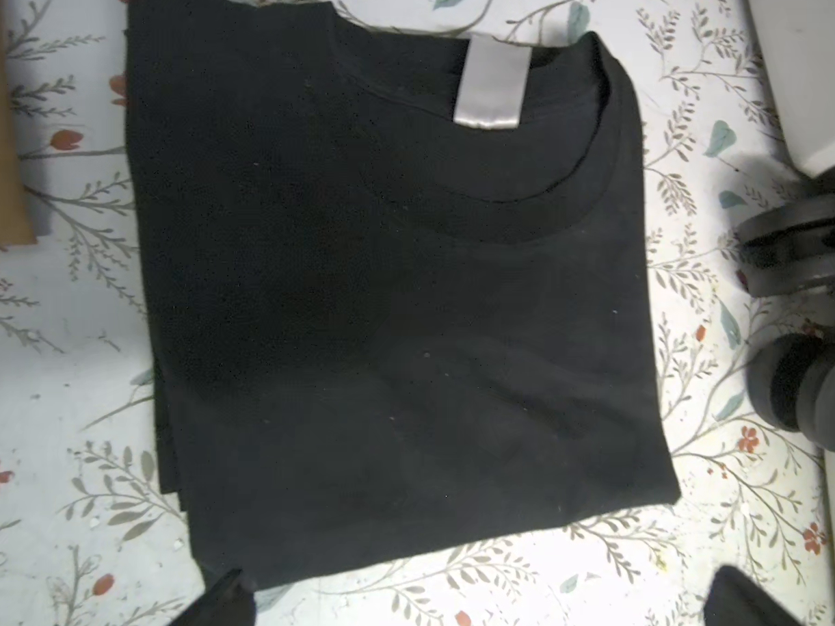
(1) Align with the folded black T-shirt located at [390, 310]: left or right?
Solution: Left.
